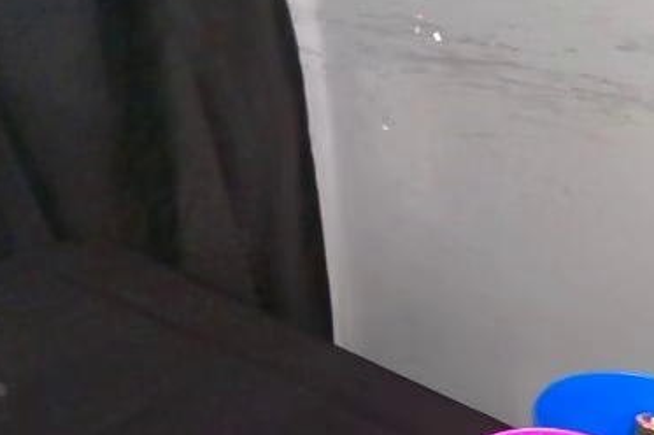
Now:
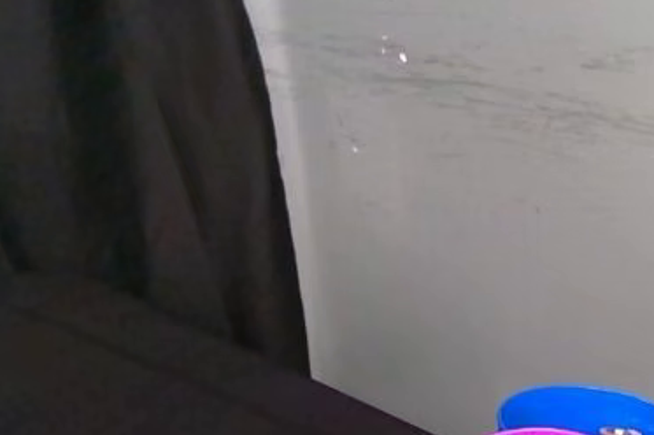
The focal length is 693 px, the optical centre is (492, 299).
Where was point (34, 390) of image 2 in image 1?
[77, 353]
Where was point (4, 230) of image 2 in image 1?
[45, 199]
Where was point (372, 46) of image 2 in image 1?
[407, 25]
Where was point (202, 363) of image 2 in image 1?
[238, 332]
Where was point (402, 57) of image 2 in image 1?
[436, 36]
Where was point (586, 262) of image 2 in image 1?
[614, 243]
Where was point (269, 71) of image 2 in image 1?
[303, 47]
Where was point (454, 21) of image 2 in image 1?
[490, 1]
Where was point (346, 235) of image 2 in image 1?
[374, 213]
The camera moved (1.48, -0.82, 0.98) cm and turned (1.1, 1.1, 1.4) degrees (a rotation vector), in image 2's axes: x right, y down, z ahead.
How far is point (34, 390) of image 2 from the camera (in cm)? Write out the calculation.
Same point in image 1: (77, 353)
Lens distortion: too large to triangulate
Depth by eye ≈ 53.7 cm
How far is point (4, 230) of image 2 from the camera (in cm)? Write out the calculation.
Same point in image 1: (45, 199)
Lens distortion: too large to triangulate
Depth by eye ≈ 68.3 cm
